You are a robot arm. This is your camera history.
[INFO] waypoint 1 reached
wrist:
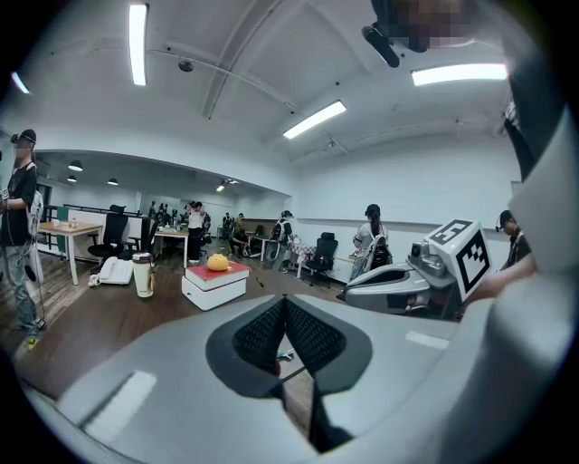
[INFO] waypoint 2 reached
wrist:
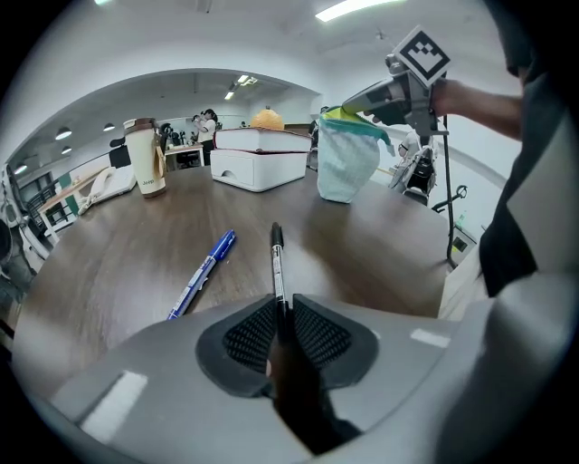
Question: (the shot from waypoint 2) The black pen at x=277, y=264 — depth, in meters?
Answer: ~0.13 metres

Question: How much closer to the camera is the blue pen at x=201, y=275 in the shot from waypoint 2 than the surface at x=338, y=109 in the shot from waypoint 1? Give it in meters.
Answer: 1.36 metres

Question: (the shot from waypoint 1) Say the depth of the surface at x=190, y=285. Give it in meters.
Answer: ~0.49 metres

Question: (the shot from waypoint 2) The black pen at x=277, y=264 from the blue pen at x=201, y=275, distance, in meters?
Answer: ~0.07 metres

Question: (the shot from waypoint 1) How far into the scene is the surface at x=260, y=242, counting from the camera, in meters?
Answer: ~5.02 metres

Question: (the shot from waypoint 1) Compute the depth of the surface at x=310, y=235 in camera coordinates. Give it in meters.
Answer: ~3.71 metres

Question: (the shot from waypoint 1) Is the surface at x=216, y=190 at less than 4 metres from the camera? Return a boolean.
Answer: False

